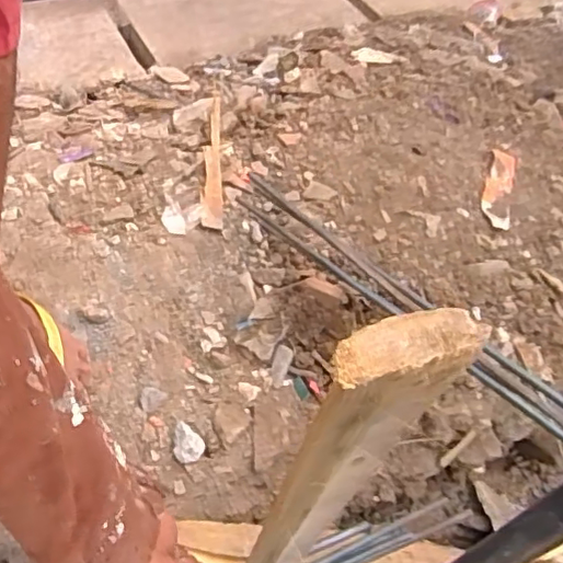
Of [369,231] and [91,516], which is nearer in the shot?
[91,516]

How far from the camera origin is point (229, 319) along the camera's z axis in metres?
0.728

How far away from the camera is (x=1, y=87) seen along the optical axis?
43.2 centimetres

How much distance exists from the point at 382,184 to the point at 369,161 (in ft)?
0.133

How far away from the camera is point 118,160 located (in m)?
0.865

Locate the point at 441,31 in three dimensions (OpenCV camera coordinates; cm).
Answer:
(29.8, -49.6, 134.4)

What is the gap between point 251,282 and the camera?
0.753 m

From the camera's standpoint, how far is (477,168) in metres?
0.914

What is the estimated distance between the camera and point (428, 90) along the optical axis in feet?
3.438

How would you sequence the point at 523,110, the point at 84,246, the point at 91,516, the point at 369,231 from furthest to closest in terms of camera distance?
1. the point at 523,110
2. the point at 369,231
3. the point at 84,246
4. the point at 91,516

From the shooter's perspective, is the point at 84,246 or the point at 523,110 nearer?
the point at 84,246

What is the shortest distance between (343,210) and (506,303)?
21.7cm

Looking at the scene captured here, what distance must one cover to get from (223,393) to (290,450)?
0.298 ft

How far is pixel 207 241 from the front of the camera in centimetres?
76.4

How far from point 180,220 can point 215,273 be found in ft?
0.262

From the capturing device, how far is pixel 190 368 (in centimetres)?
68.2

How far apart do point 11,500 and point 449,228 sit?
2.263 feet

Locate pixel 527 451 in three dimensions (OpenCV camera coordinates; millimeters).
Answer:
(302, 220, 885)

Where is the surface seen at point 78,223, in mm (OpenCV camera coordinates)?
(-257, -73, 748)

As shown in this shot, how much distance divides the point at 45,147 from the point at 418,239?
538 millimetres

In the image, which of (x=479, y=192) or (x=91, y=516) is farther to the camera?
(x=479, y=192)

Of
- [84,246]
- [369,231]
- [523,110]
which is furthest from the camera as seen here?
[523,110]

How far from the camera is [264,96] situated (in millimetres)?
972
